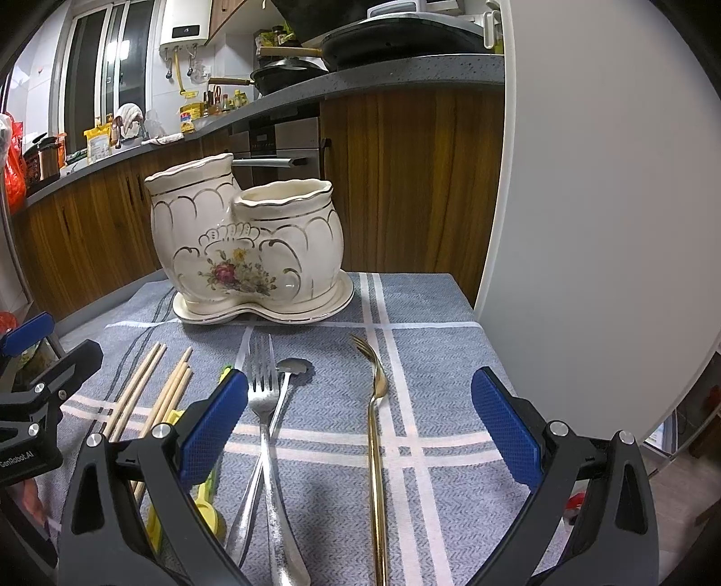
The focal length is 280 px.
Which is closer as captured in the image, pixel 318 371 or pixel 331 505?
pixel 331 505

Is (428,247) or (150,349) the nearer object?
(150,349)

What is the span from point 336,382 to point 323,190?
0.467ft

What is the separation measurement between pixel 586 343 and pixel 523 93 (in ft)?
0.74

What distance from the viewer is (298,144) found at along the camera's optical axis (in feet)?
1.94

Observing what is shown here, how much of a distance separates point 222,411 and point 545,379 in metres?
0.27

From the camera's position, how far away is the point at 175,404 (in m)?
0.17

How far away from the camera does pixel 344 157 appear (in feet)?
1.67

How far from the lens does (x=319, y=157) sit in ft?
1.82

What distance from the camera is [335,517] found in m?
0.11

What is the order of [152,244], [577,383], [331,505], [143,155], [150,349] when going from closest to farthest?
1. [331,505]
2. [577,383]
3. [150,349]
4. [143,155]
5. [152,244]

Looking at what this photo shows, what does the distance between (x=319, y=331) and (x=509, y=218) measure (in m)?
0.21

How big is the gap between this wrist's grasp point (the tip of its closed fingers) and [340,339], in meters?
0.11

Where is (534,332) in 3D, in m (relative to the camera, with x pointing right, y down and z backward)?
(0.174, 0.036, -0.234)

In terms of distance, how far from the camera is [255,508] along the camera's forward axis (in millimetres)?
113

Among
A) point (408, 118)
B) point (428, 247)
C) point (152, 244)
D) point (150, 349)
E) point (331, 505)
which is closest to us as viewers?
point (331, 505)

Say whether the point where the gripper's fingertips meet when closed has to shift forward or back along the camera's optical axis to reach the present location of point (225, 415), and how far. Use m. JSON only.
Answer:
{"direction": "back", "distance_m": 0.045}

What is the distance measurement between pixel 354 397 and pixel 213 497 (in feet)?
0.39

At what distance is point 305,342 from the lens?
0.23 meters

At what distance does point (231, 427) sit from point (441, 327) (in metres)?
0.20

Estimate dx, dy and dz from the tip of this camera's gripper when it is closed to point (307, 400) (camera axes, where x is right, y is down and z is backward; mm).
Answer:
(-37, 37, -55)

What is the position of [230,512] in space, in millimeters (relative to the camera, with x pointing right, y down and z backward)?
(-71, 121, -108)

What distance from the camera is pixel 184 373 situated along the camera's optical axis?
19.0cm

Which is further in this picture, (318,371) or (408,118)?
(408,118)

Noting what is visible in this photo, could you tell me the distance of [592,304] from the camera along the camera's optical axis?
16.4 centimetres

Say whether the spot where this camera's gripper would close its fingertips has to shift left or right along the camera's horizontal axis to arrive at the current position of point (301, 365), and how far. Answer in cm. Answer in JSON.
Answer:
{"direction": "left", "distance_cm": 4.4}

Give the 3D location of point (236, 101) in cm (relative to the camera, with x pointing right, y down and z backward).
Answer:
(-75.4, -121.0, -129.1)
